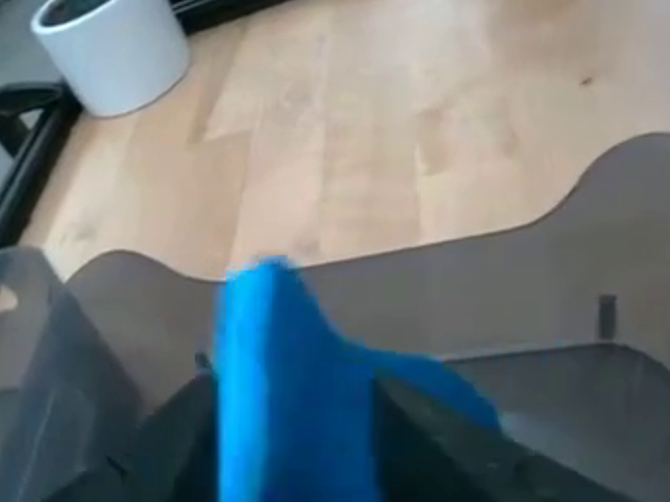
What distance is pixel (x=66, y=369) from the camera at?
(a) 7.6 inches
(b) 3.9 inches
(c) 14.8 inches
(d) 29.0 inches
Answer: a
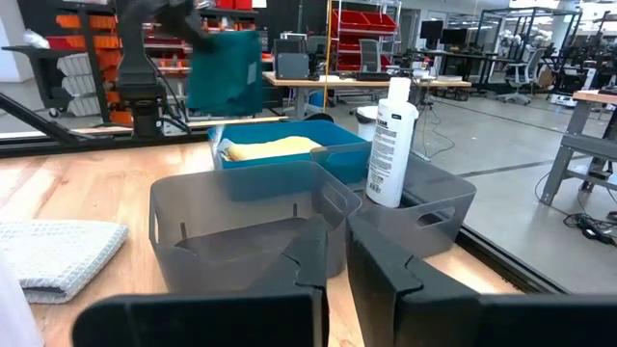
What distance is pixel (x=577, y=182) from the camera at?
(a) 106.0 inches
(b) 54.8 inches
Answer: a
